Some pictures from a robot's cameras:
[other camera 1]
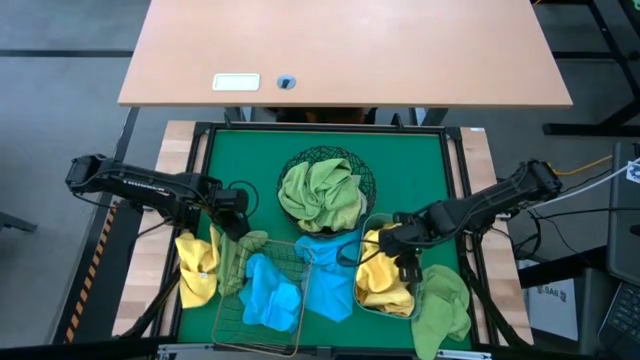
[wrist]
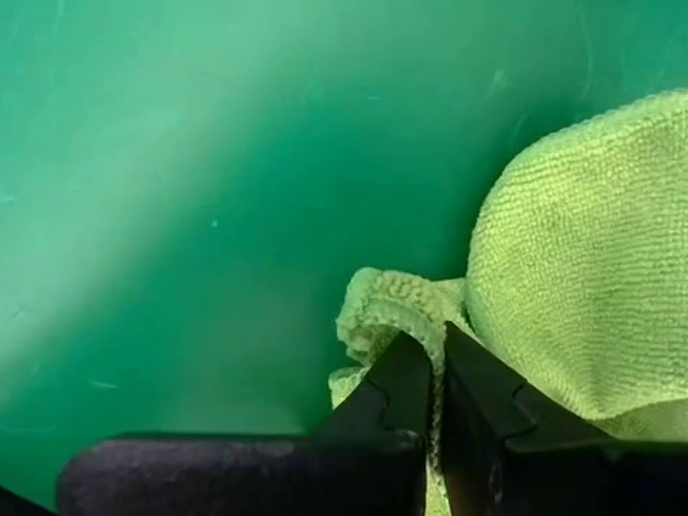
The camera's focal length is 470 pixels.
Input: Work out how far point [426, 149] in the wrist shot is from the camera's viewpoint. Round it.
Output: about 15 cm
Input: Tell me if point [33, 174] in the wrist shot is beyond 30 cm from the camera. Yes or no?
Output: no
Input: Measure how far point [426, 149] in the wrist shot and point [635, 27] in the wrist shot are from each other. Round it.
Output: about 8 cm
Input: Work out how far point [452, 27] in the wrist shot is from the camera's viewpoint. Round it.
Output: about 14 cm
